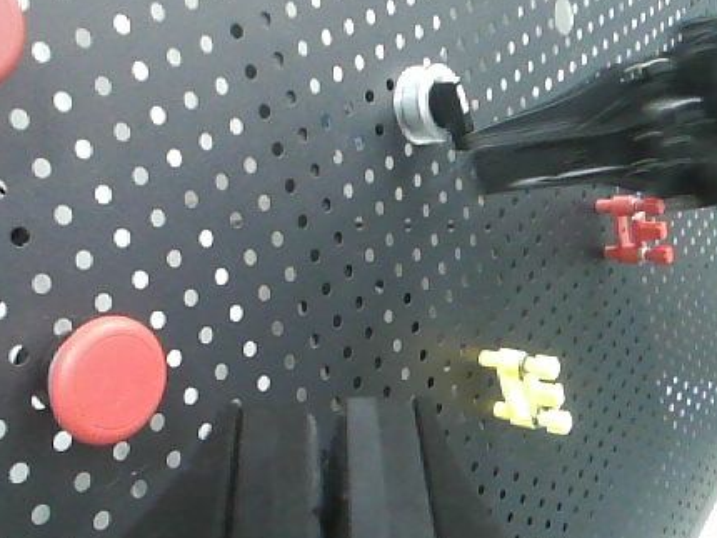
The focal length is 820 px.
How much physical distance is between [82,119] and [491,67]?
250mm

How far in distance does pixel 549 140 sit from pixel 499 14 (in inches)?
5.02

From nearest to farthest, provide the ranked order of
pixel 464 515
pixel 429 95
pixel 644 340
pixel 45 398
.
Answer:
pixel 464 515, pixel 45 398, pixel 429 95, pixel 644 340

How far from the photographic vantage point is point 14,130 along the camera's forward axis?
0.789ft

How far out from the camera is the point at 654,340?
0.619 m

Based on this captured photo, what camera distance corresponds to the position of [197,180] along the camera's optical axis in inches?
11.49

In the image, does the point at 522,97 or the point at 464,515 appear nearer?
the point at 464,515

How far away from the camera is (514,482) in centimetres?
46.7

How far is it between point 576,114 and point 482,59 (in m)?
0.108

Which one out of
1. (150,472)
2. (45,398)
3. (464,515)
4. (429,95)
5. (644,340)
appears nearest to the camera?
(464,515)

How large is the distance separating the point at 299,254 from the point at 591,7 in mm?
300

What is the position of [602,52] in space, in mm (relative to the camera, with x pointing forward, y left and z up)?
(540, -158, 141)

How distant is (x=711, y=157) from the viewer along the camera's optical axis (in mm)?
310

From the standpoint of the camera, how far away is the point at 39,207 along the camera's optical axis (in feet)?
0.811

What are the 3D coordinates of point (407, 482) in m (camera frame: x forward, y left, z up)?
(0.090, -0.005, -0.023)

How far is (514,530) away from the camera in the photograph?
1.530 ft

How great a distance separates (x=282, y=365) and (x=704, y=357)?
1.600 feet

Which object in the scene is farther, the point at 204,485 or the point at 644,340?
the point at 644,340

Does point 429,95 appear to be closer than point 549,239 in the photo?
Yes

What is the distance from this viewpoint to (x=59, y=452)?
0.846 feet

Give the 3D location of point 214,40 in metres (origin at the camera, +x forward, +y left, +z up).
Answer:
(0.294, 0.052, 0.083)

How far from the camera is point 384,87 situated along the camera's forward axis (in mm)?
369
